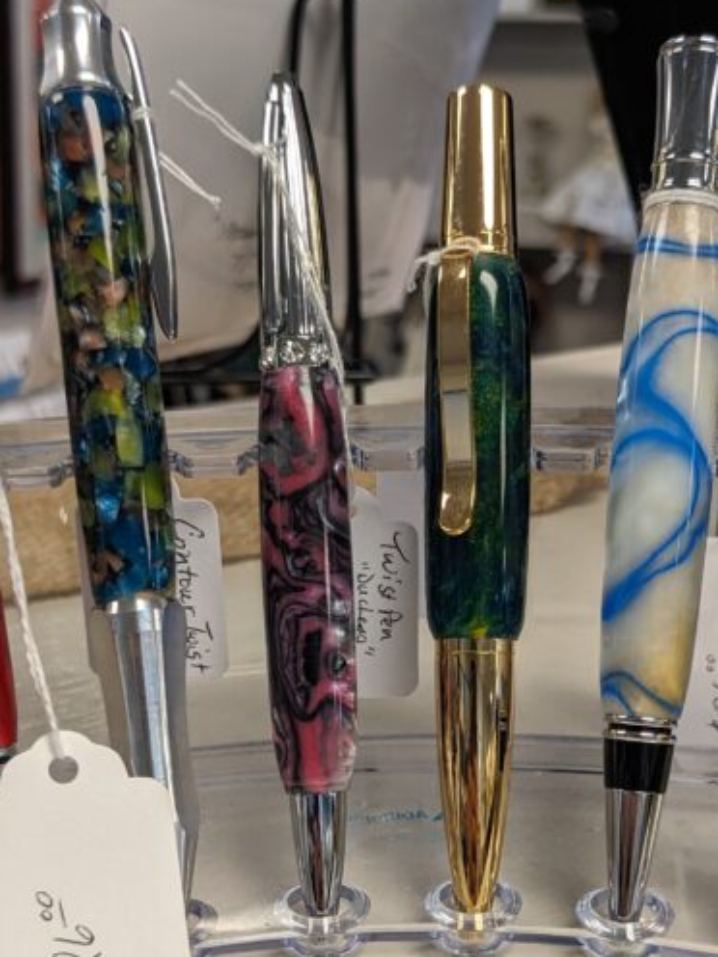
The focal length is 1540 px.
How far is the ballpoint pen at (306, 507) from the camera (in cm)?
23.0
